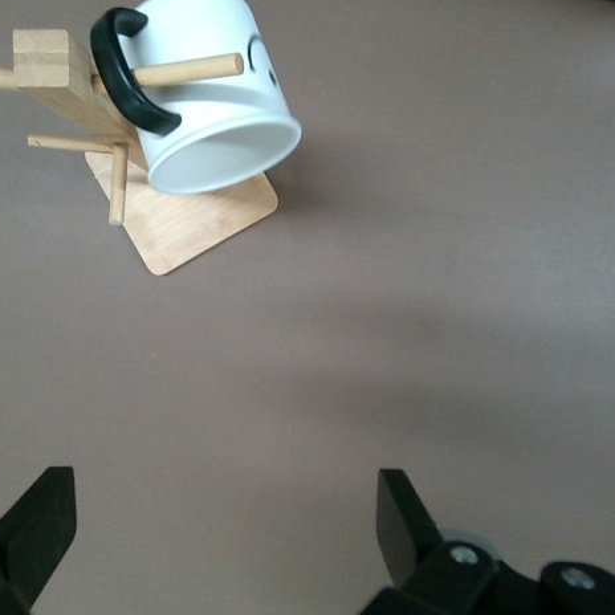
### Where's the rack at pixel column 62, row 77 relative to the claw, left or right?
Left

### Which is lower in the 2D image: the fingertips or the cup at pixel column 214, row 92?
The fingertips

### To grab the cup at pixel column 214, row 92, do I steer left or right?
Left

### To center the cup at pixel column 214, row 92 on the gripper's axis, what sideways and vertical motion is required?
0.5 inches left, then 6.3 inches up

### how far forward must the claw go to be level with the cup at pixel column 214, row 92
4.2 inches

